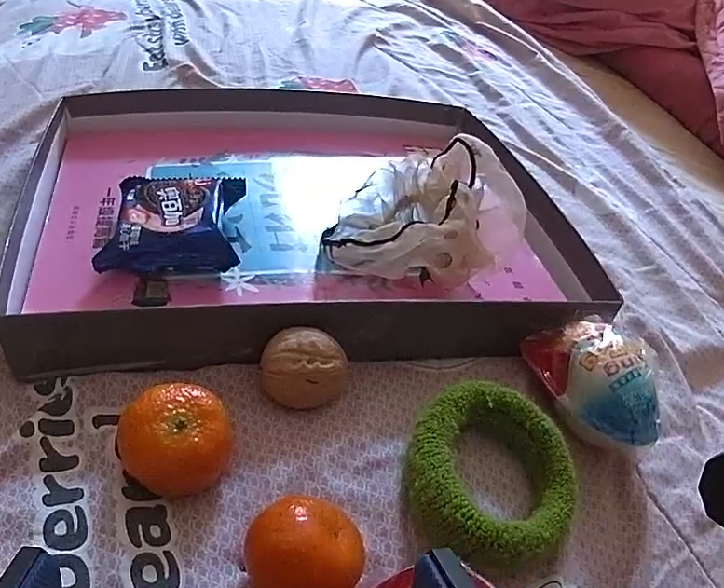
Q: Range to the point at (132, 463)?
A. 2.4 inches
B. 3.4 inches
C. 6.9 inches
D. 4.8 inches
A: C. 6.9 inches
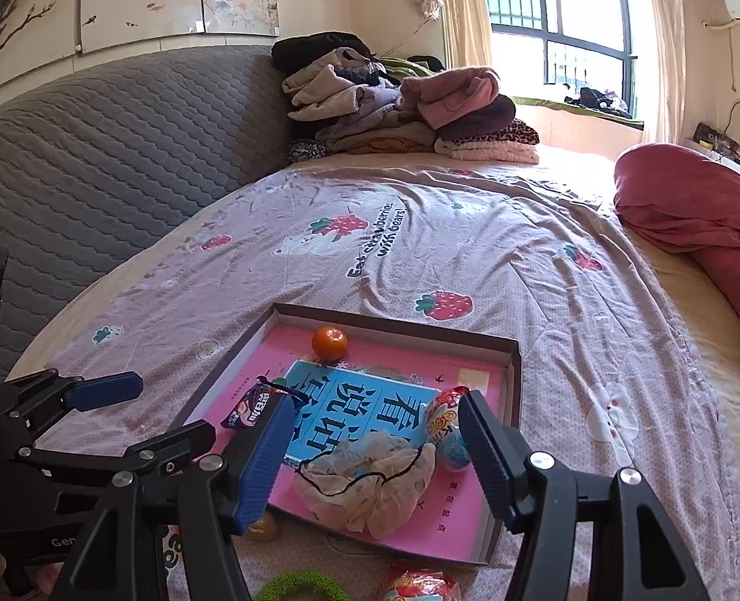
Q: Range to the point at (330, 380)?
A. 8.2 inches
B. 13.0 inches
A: B. 13.0 inches
